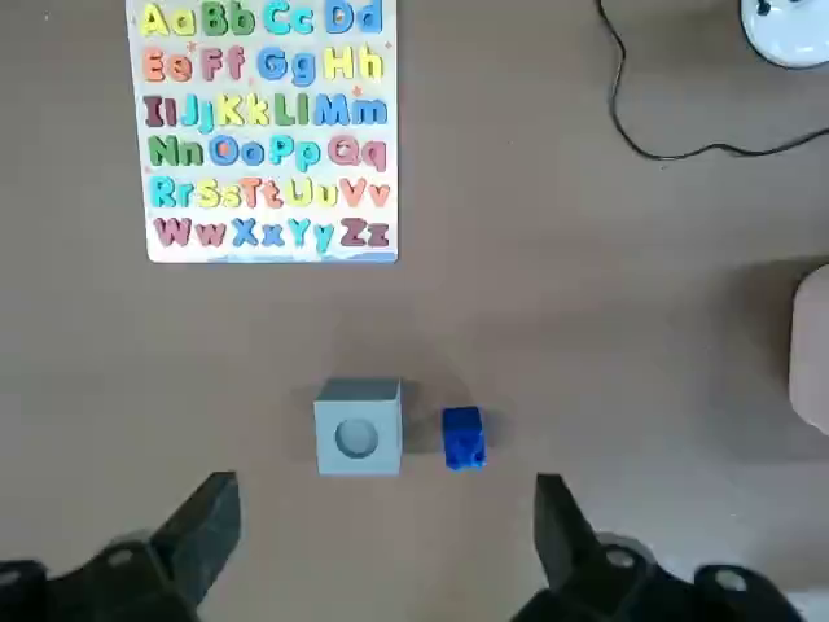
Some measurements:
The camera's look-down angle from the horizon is 80 degrees.
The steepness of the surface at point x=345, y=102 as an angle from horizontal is 0 degrees.
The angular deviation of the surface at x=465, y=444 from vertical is 41 degrees.
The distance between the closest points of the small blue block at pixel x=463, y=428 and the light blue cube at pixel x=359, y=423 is 4.6 centimetres.
